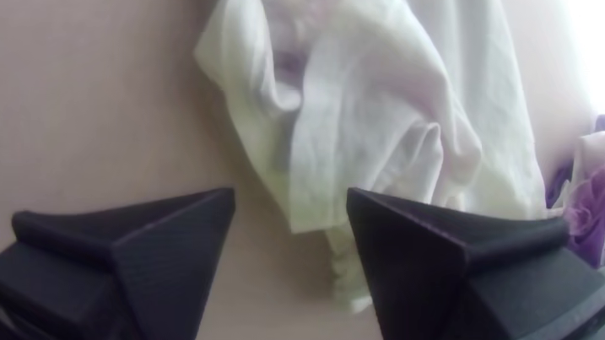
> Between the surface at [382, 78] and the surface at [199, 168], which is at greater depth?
surface at [199, 168]
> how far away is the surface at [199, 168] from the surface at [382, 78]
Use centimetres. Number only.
10.3
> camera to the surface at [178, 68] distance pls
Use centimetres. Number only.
13.5
